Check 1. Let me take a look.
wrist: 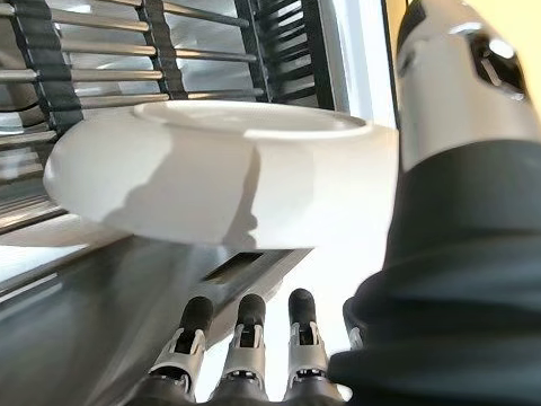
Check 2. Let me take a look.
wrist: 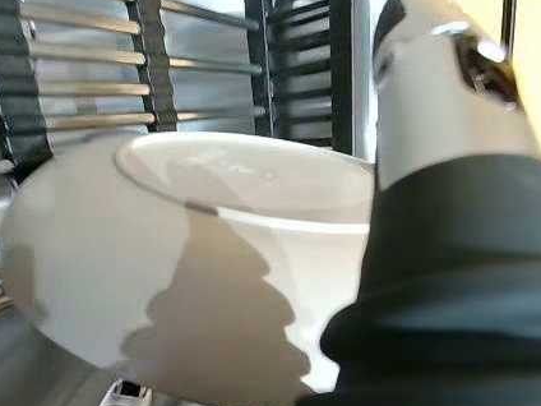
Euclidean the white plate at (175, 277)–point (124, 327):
1.6 cm
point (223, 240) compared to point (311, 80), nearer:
point (223, 240)
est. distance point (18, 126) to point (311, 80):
22.2 cm
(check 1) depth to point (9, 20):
17.8 cm
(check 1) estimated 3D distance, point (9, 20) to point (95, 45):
4.5 cm
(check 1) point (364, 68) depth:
34.7 cm
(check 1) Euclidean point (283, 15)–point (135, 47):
14.8 cm
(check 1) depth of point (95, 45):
21.6 cm
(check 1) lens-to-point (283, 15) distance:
32.1 cm
